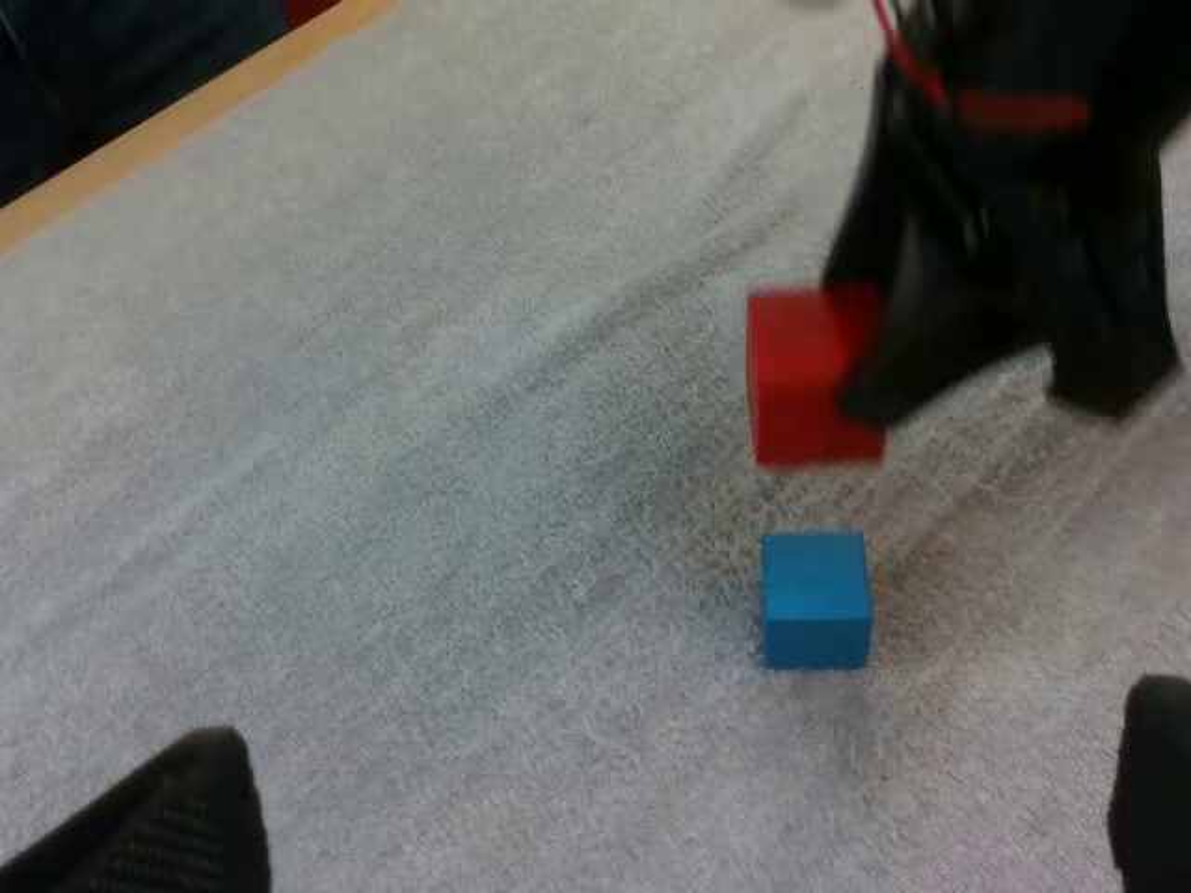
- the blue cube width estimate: 3.7 cm
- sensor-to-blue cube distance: 39.9 cm
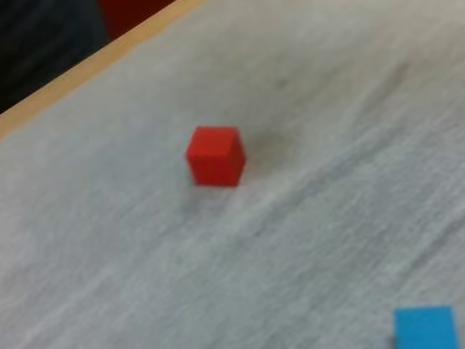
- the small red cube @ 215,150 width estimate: 5.1 cm
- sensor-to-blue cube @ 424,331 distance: 41.4 cm
